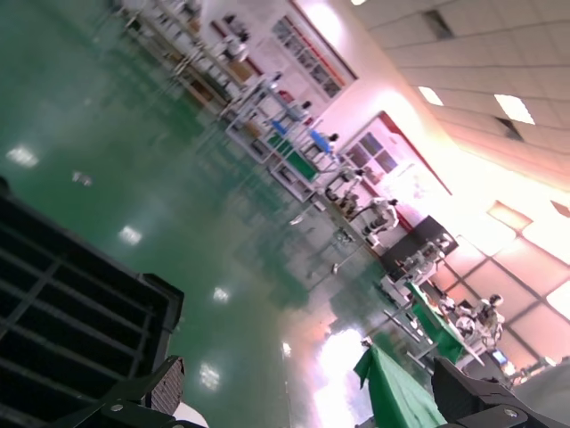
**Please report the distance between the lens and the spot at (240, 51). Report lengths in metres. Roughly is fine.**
6.69

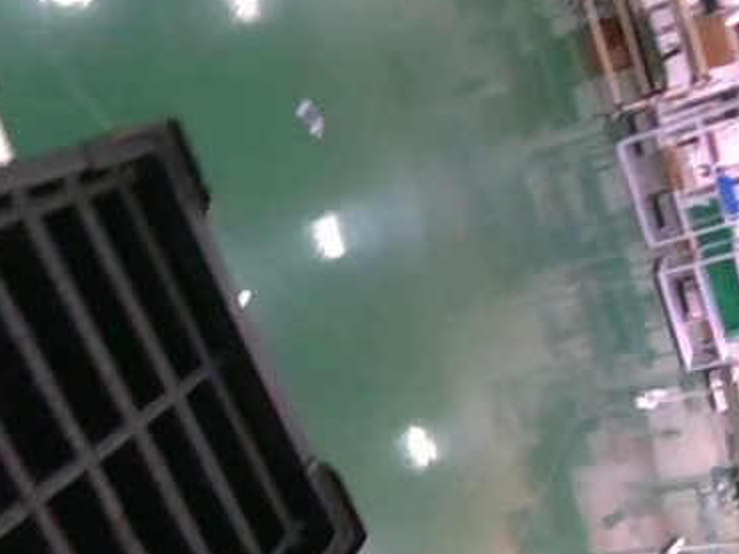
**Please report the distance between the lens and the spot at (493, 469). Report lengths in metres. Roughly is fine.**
2.93

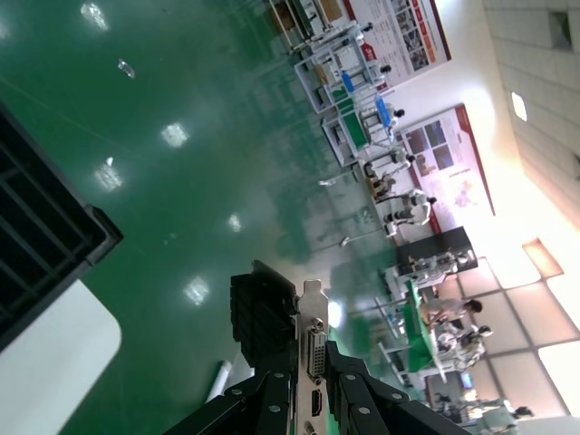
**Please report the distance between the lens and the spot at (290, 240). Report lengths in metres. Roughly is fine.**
3.62

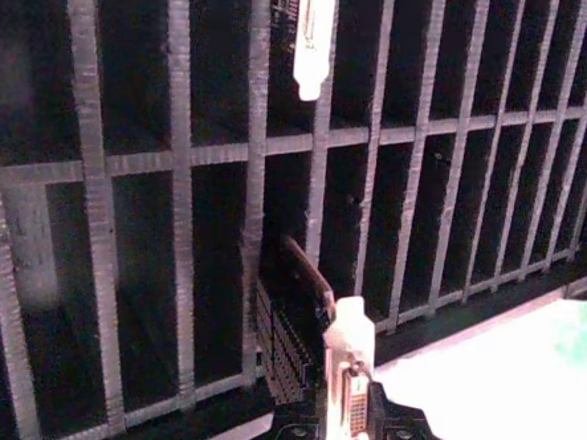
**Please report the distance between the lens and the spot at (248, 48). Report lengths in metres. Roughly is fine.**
0.24

